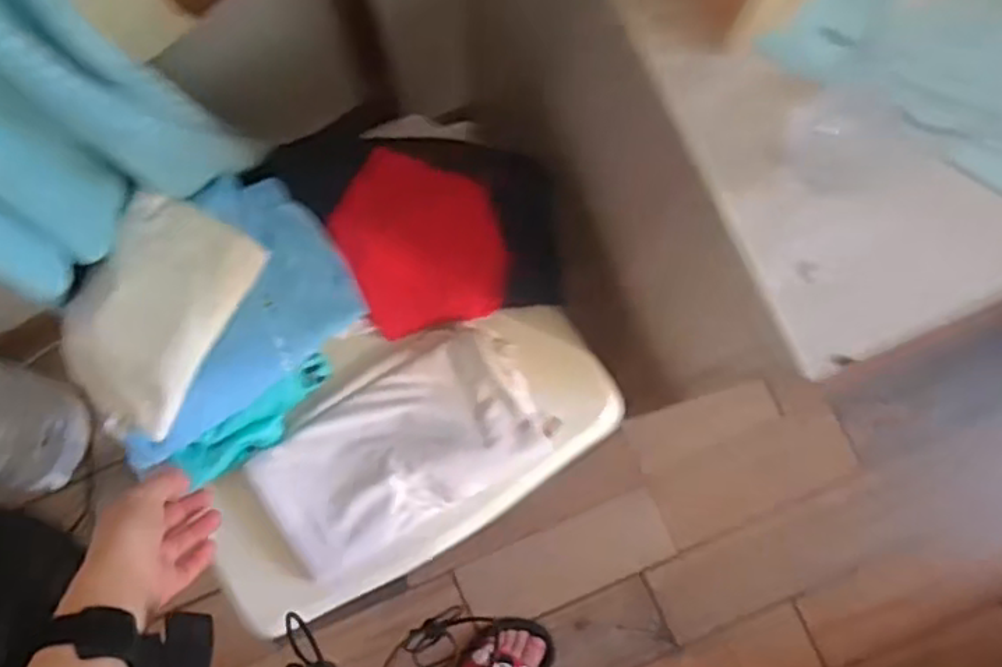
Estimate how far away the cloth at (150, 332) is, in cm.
77.2
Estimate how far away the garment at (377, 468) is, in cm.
82.0
